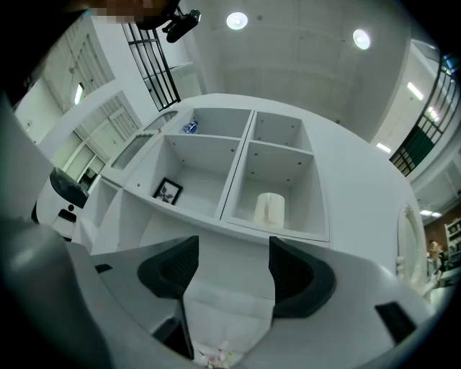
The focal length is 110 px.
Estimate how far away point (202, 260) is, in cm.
41.1
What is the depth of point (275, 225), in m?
0.242
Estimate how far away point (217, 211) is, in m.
0.264
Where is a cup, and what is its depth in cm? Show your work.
Position in the image: (270, 210)
Edge pixels: (267, 229), (273, 193)
Size in pixels = sqrt((273 - 267)^2 + (229 - 193)^2) = 36 px
Actual size: about 9.1 cm
Depth = focal length * actual size / size in pixels = 110 * 9.1 / 36 = 27.8 cm
